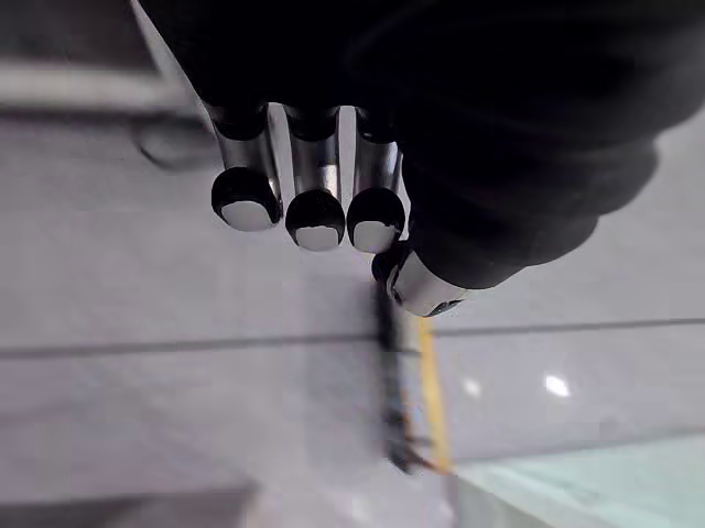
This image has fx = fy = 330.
Going by depth from the camera, is the point at (388, 273) the nearer one relative to the point at (640, 122)? Write 1 for yes and 0 for no.
0

Does the point at (311, 179) or the point at (549, 252) sit farther from the camera?
The point at (311, 179).

Is the point at (392, 234) or the point at (562, 252) the nearer one?
The point at (562, 252).

Give me the depth of the point at (227, 127). Roughly is fine.
10 cm.

Using depth, how far is the point at (562, 252) from the point at (640, 122)? Roughly is fine.
3 cm.

how far apart the point at (311, 179) and the point at (549, 252)
Roughly is fine.
10 cm.

What's the 3D distance the point at (227, 127) to the point at (388, 273)? Roughly is fine.
7 cm.

